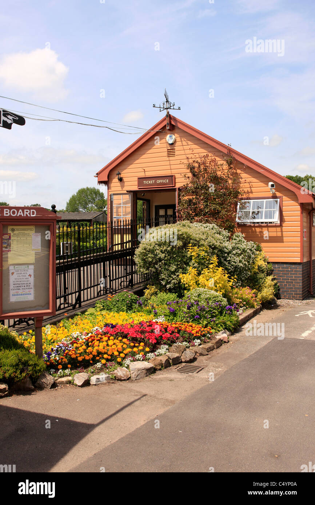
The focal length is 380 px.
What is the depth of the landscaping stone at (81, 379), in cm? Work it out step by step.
Edge pixels: (73, 379), (89, 379)
Real size: about 22.4 cm
Size in pixels = 89 - 73 = 16 px
Distance from the camera = focal length * real size / size in pixels = 380 * 22.4 / 16 = 532.0 cm
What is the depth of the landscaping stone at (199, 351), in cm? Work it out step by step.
Edge pixels: (189, 349), (207, 350)
Real size: about 30.6 cm
Size in pixels = sqrt((207 - 189)^2 + (350 - 349)^2) = 18 px
Distance from the camera = focal length * real size / size in pixels = 380 * 30.6 / 18 = 646.0 cm
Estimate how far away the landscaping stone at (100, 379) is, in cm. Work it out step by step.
Edge pixels: (89, 381), (110, 377)
Real size: about 29.7 cm
Size in pixels = sqrt((110 - 89)^2 + (381 - 377)^2) = 21 px
Distance from the camera = focal length * real size / size in pixels = 380 * 29.7 / 21 = 537.4 cm
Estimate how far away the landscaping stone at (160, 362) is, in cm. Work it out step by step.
Edge pixels: (149, 362), (168, 358)
Real size: about 31.9 cm
Size in pixels = sqrt((168 - 149)^2 + (362 - 358)^2) = 19 px
Distance from the camera = focal length * real size / size in pixels = 380 * 31.9 / 19 = 638.0 cm
